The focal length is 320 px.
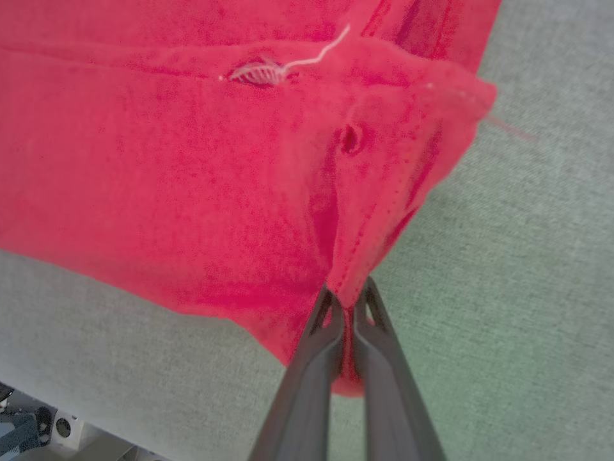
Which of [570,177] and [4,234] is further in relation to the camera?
[4,234]

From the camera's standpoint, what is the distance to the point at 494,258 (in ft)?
0.36

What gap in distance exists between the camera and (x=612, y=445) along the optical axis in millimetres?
108

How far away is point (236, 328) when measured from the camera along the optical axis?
138 millimetres

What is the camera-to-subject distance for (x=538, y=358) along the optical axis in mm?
110

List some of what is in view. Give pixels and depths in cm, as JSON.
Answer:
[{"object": "garment", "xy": [156, 159], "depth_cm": 12.3}]

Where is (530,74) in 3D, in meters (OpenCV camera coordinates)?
(0.078, -0.055, 0.101)

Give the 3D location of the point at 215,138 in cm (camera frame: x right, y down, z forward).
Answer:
(-3.2, -3.3, 11.7)

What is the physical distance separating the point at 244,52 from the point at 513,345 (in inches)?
5.66

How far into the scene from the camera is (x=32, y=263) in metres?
0.16

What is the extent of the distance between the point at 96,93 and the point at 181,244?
2.55 inches

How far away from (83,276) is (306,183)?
4.54 inches

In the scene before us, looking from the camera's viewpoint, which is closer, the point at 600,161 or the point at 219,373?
the point at 600,161

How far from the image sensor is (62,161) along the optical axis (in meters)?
0.13

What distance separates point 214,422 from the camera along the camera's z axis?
150mm

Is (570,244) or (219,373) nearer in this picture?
(570,244)

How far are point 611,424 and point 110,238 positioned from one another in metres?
0.21

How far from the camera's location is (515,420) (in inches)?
4.55
